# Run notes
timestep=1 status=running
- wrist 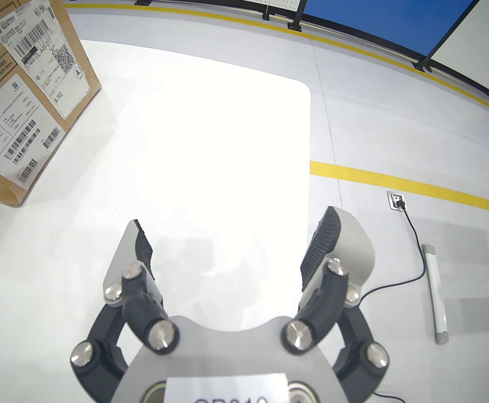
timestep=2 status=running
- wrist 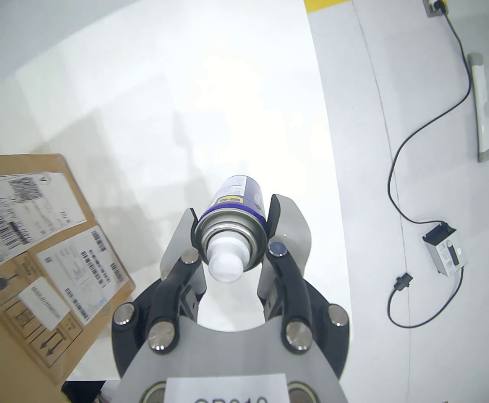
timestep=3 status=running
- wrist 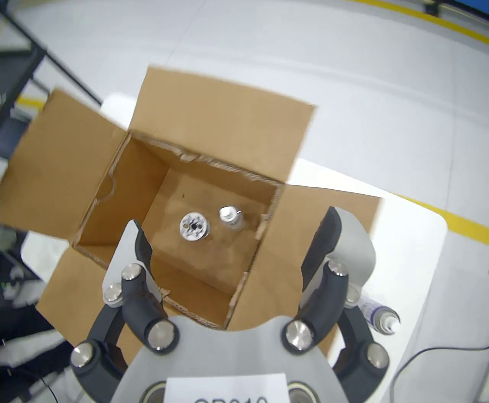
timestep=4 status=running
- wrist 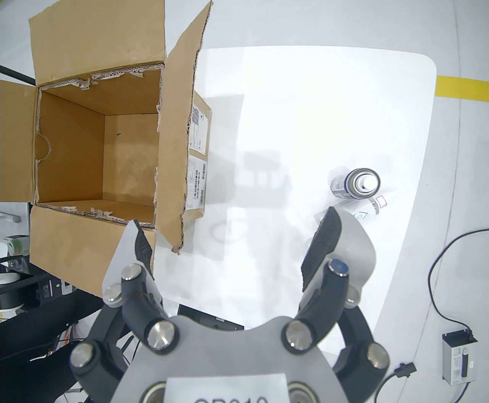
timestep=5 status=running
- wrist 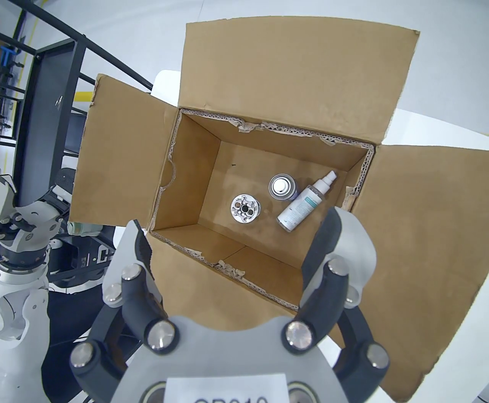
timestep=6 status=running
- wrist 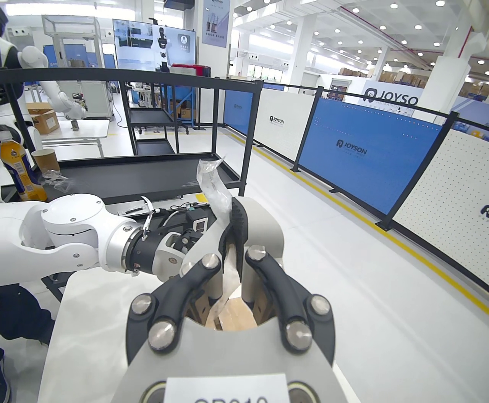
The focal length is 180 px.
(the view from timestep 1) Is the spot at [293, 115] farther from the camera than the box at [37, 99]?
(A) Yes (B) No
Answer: (A) Yes
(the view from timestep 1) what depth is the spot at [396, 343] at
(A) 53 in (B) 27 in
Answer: (B) 27 in
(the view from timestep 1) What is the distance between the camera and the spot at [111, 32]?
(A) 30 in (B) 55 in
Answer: (B) 55 in
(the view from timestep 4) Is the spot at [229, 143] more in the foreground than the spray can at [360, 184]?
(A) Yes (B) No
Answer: (B) No
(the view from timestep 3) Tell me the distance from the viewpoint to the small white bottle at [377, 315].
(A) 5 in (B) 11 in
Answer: (B) 11 in
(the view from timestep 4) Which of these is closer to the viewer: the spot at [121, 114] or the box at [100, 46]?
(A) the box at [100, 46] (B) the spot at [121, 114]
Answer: (A) the box at [100, 46]
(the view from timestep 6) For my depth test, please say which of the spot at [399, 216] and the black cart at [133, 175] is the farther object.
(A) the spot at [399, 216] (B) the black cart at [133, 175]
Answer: (A) the spot at [399, 216]
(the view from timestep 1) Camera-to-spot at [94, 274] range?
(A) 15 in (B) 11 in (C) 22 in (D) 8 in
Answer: (D) 8 in
